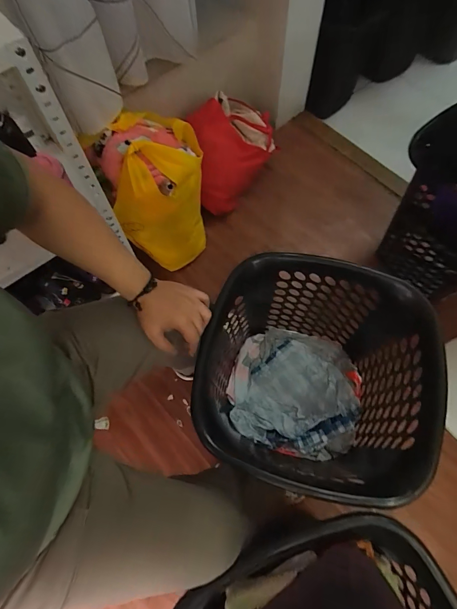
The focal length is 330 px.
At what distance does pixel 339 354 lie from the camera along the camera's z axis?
87.4 centimetres

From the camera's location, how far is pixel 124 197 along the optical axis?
33.90 inches

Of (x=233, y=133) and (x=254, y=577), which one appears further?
(x=233, y=133)

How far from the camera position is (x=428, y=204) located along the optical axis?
0.797 m

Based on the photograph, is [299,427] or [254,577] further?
[299,427]

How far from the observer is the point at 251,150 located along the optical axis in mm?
1140

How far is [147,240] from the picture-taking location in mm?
1006

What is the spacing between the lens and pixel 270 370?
2.812 ft

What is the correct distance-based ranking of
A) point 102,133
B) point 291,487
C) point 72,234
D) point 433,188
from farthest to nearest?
point 102,133 → point 433,188 → point 291,487 → point 72,234

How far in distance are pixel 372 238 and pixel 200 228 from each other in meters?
0.580

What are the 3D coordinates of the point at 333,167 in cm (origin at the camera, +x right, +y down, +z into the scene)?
(41.0, -53.5, 130.0)

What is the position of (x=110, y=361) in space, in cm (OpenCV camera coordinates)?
(-20.3, 9.8, 57.3)

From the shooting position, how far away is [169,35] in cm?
92.3

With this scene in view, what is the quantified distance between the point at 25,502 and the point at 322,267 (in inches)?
22.51

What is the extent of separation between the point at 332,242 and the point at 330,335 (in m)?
0.468

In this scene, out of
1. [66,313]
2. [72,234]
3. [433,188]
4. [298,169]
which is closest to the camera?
[72,234]

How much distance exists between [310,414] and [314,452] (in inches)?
3.38

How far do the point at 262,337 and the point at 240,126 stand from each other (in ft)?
2.506

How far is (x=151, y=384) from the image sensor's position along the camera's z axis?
98.1cm

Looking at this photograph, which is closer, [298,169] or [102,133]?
[102,133]

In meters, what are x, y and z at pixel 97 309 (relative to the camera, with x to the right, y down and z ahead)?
(-0.226, 0.009, 0.575)

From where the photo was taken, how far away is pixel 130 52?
0.911 metres

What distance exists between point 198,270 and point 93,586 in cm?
93.2
